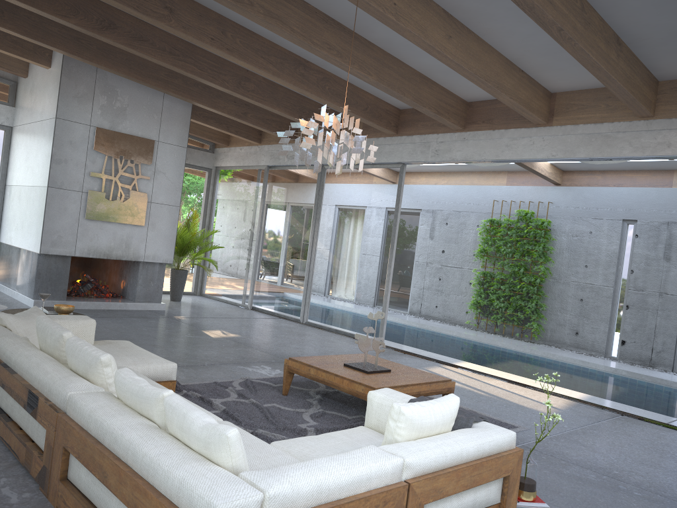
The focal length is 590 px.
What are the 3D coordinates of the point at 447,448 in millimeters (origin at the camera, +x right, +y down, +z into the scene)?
(512, 914, 2761)

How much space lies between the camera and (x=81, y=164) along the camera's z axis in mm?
8469

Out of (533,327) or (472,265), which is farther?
(472,265)

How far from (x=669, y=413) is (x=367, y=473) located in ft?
19.4

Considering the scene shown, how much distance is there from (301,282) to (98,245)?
3.35 meters

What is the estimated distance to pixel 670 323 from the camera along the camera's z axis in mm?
9727

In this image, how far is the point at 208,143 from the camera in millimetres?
12212

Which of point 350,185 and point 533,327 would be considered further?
point 533,327

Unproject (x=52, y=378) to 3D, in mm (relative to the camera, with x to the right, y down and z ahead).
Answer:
(-1499, 650, 3073)

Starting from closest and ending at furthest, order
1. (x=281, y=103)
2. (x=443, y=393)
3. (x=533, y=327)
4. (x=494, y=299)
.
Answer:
1. (x=443, y=393)
2. (x=281, y=103)
3. (x=533, y=327)
4. (x=494, y=299)

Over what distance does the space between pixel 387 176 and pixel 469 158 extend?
62.0 inches

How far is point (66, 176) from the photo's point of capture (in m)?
8.35

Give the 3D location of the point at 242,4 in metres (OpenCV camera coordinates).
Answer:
(-0.87, -2.26, 5.31)

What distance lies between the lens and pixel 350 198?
31.2 feet

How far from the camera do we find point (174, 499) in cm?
205

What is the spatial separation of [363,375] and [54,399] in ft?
8.32

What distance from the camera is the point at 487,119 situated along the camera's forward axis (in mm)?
7576

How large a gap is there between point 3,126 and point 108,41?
3.91 metres

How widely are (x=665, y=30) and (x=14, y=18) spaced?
718cm

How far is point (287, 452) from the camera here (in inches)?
122

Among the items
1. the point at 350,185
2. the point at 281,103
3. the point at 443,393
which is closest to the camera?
the point at 443,393

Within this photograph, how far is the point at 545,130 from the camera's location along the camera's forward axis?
22.9ft

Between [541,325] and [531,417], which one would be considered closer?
[531,417]
